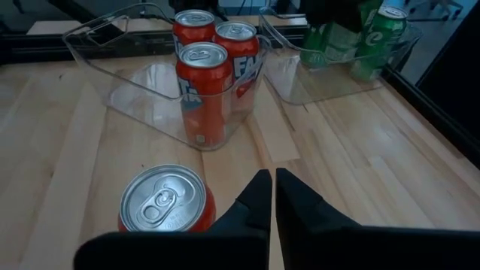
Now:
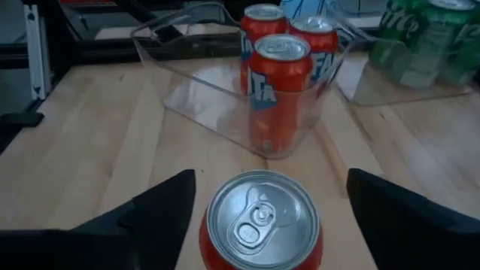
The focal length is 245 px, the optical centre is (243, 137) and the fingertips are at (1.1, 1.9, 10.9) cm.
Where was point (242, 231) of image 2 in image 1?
[147, 212]
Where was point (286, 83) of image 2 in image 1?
[208, 87]
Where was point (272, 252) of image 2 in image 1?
[169, 224]
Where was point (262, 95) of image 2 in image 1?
[188, 97]
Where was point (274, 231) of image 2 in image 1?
[173, 209]
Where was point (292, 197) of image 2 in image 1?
[190, 183]
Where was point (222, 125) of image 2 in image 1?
[161, 123]
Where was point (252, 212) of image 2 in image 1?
[156, 197]
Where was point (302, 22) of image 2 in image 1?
[226, 29]
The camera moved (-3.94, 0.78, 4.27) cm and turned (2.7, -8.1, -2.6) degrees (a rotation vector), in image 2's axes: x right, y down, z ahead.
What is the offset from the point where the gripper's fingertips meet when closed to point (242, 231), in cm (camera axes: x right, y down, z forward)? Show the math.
Match in image 1: (147, 212)
Lens distortion: small
Without the rotation = (147, 212) rotated by (-2.7, 8.1, 2.6) degrees = (181, 218)
Shift in x = 181 - 242 = -61 px
Pixels from centre = 181 - 243 = -62 px
Depth = (focal length · move right - pixels from centre · move ahead) / shift = (245 · (-3.94) - (-62) · 4.27) / (-61) = (-965.3 - (-264.74)) / (-61) = -700.56 / (-61) = 11.5 cm
Right of the camera = (x - centre x) · depth / focal length = (242 - 243) · 11.5 / 245 = 0.0 cm
Down from the camera = (y - centre y) · depth / focal length = (231 - 137) · 11.5 / 245 = 4.4 cm
Offset = (right, down, depth) - fingertips = (0.0, 4.4, 11.5) - (1.1, 1.9, 10.9) = (-1.1, 2.5, 0.6) cm
Would the fingertips close on that exact spot? no
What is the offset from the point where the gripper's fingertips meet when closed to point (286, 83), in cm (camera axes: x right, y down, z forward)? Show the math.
Match in image 1: (208, 87)
Lens distortion: small
Without the rotation = (208, 87) rotated by (-2.7, 8.1, 2.6) degrees = (245, 99)
Shift in x = 245 - 286 = -41 px
Pixels from centre = 245 - 243 = 2 px
Depth = (focal length · move right - pixels from centre · move ahead) / shift = (245 · (-3.94) - 2 · 4.27) / (-41) = (-965.3 - 8.54) / (-41) = -973.84 / (-41) = 23.8 cm
Right of the camera = (x - centre x) · depth / focal length = (286 - 243) · 23.8 / 245 = 4.2 cm
Down from the camera = (y - centre y) · depth / focal length = (83 - 137) · 23.8 / 245 = -5.2 cm
Offset = (right, down, depth) - fingertips = (4.2, -5.2, 23.8) - (1.1, 1.9, 10.9) = (3.1, -7.1, 12.9) cm
Would the fingertips close on that exact spot? no
